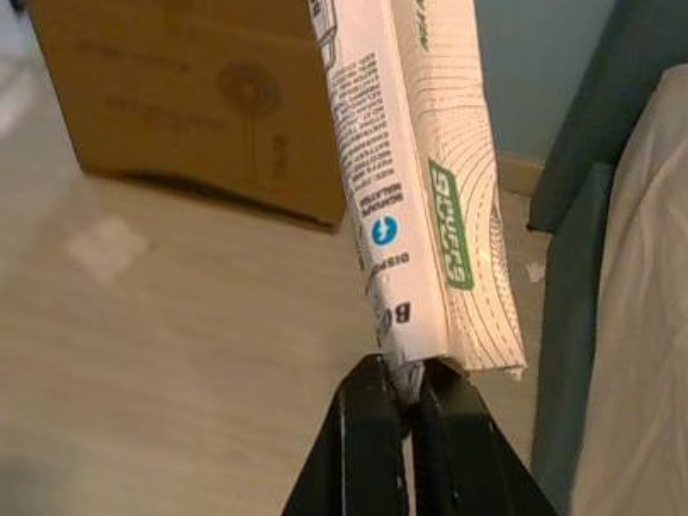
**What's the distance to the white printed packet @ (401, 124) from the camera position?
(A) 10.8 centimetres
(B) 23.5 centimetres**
A

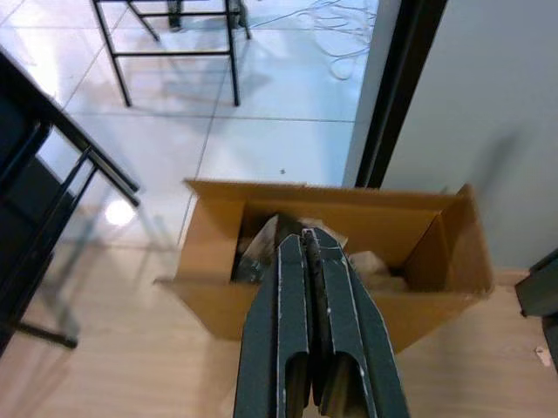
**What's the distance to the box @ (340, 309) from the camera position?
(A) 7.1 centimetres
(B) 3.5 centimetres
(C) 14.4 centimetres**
A

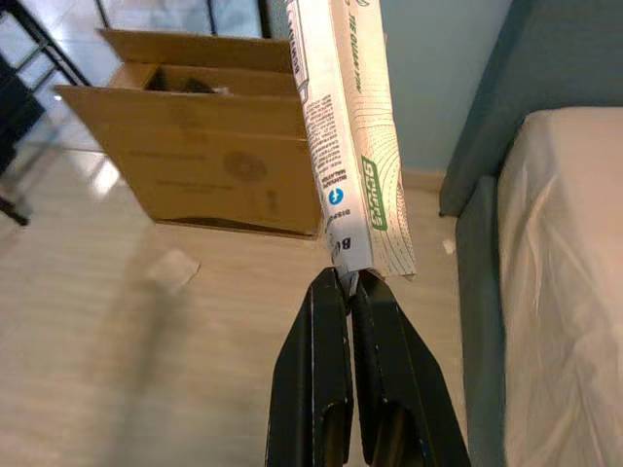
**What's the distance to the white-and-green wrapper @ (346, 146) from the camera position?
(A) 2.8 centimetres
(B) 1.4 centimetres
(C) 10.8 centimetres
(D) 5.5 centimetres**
C

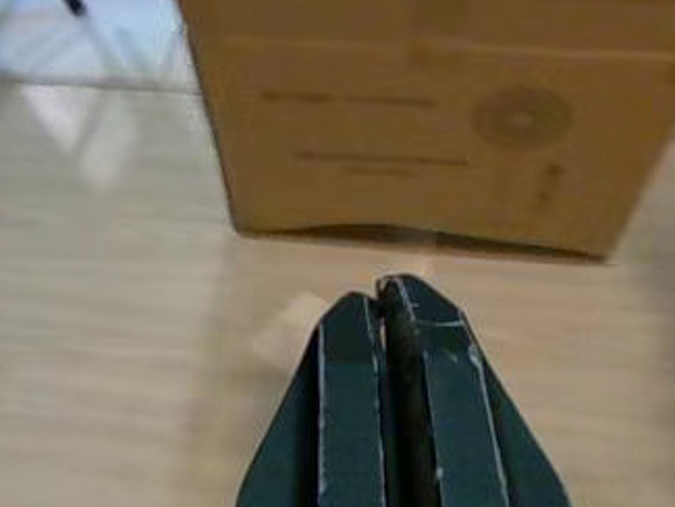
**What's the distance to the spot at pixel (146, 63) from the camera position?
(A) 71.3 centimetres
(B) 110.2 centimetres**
B

